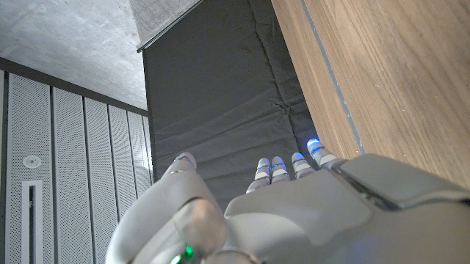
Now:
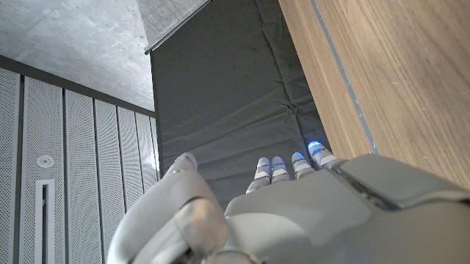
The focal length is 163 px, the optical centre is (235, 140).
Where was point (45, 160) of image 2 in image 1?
[31, 161]
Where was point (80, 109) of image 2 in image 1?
[69, 108]
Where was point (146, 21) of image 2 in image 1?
[138, 18]
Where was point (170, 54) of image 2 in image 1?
[163, 52]
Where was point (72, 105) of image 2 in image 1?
[60, 103]
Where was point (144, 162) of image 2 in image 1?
[136, 162]
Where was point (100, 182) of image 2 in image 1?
[90, 181]
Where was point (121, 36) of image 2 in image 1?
[112, 33]
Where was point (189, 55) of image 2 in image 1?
[182, 53]
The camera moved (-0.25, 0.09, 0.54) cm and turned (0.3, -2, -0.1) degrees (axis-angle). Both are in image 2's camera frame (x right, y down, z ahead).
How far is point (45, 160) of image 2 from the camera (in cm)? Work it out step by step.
In image 1: (31, 161)
Lens distortion: small
Corrected for the turn = (31, 161) rotated by (-0.3, 2, 0.1) degrees = (45, 161)
Shift in y = 161 - 160 = 1 px, too small to triangulate
Depth ≈ 101.4 cm
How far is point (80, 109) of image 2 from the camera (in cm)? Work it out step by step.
In image 1: (69, 108)
Lens distortion: small
Corrected for the turn = (69, 108) rotated by (-0.3, 2, 0.1) degrees = (80, 110)
Shift in y = 110 - 109 = 1 px, too small to triangulate
Depth ≈ 126.4 cm
